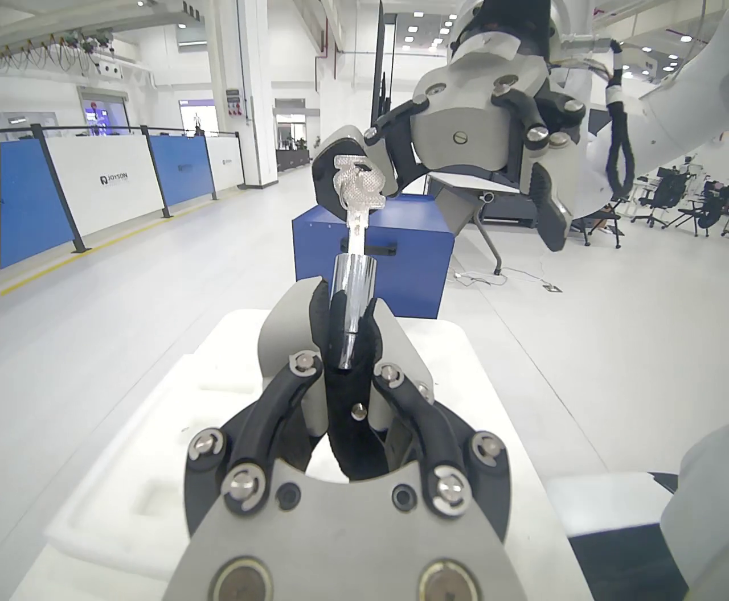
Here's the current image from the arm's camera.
Which object, the surface at (111, 78) or the lock seen at (352, 283), has more distance to the camera?

The surface at (111, 78) is the more distant one.

Which object, the surface at (360, 65) or the key seen at (359, 185), has more distance to the camera?

The surface at (360, 65) is the more distant one.

Which object, the surface at (300, 73) or the surface at (630, 485), has more distance to the camera?

The surface at (300, 73) is the more distant one.

Which object, the surface at (291, 326) or the surface at (396, 484), has more distance to the camera?

The surface at (291, 326) is the more distant one.

Depth estimate for the surface at (153, 258), please.

2522 mm from the camera.

dist the lock seen at (352, 283) to the key seen at (359, 185)?

~61 mm

